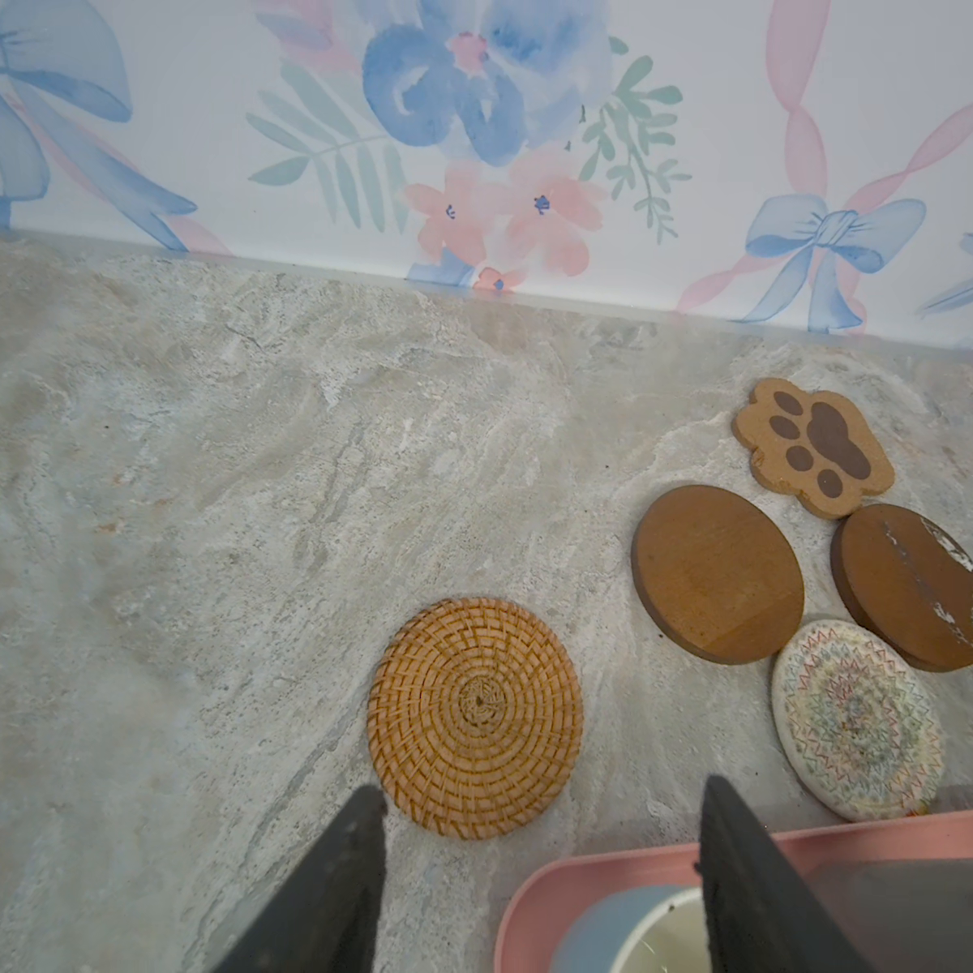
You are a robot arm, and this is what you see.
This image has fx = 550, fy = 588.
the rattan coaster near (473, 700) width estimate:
10 centimetres
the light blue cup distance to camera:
17 centimetres
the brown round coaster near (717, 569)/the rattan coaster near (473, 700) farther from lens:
the brown round coaster
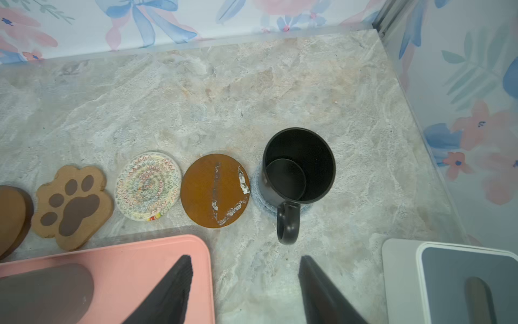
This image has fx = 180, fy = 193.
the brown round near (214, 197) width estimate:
11 centimetres
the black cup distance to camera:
29 centimetres
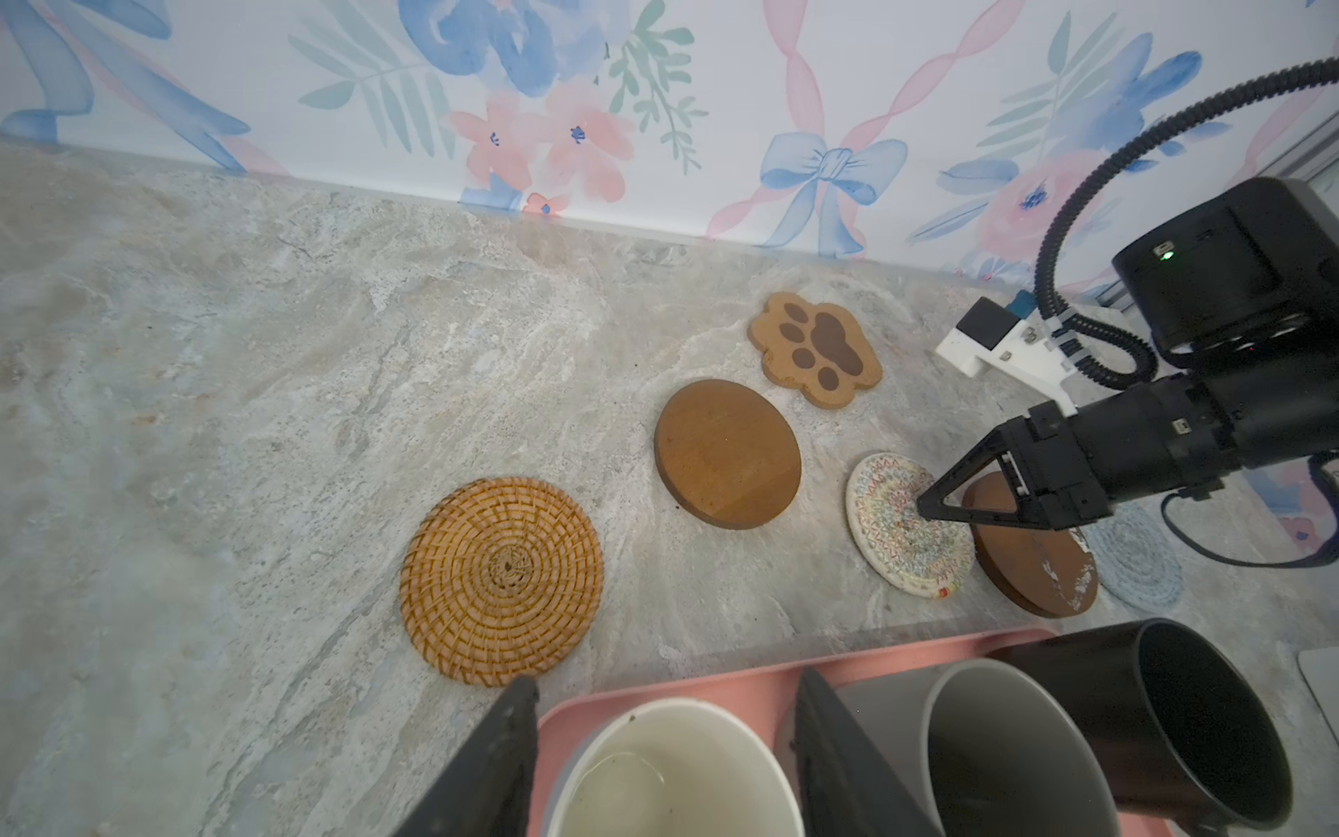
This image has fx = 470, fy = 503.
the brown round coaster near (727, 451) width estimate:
11 centimetres
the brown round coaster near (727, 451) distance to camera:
33 centimetres
